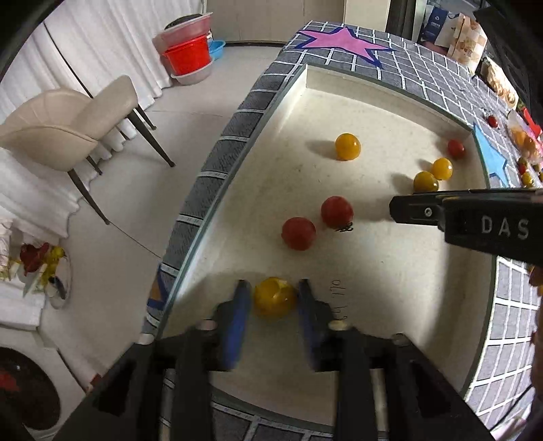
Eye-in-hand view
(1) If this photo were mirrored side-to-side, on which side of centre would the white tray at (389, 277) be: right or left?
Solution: left
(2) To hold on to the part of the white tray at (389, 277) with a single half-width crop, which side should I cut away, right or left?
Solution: left
